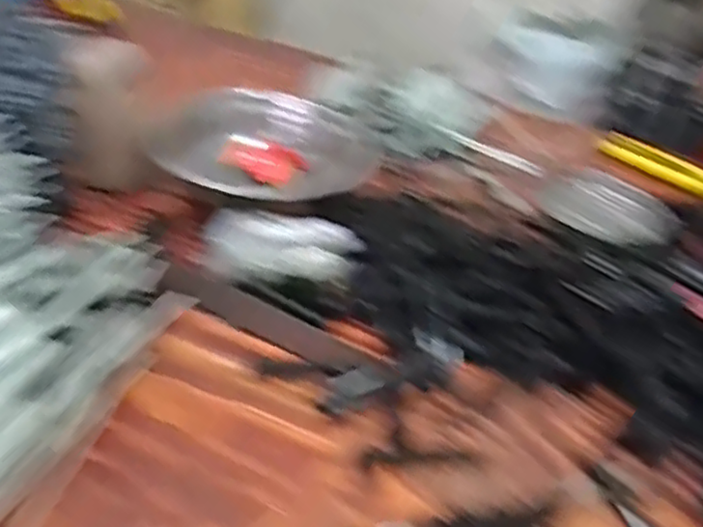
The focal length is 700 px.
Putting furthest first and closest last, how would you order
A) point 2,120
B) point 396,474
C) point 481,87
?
1. point 481,87
2. point 2,120
3. point 396,474

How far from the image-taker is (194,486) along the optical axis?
46.0cm

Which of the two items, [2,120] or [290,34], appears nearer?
[2,120]

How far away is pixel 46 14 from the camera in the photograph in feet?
3.623

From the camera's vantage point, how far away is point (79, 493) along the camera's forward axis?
444 mm

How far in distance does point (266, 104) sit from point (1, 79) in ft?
1.028

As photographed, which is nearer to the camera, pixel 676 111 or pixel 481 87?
pixel 676 111

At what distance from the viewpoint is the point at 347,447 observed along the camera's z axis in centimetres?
49.7

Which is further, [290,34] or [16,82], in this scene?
[290,34]

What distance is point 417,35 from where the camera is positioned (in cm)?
199.6

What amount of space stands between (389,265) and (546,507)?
241mm

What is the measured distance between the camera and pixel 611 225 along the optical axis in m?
0.754

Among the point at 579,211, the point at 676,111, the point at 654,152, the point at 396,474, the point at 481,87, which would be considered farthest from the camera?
the point at 481,87

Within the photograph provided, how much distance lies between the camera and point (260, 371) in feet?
1.775

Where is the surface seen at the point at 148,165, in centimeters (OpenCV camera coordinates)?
(-23.0, -11.1, 77.8)

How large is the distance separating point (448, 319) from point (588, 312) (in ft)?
0.416

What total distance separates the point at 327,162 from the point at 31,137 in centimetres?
28.1

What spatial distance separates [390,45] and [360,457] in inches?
66.11

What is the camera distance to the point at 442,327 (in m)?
0.578

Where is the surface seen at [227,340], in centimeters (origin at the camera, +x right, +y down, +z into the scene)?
(-9.9, 6.1, 55.2)

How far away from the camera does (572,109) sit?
1.421 meters

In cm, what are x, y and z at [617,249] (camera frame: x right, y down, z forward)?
(26.5, -1.4, 71.4)

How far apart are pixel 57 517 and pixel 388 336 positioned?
0.281 meters
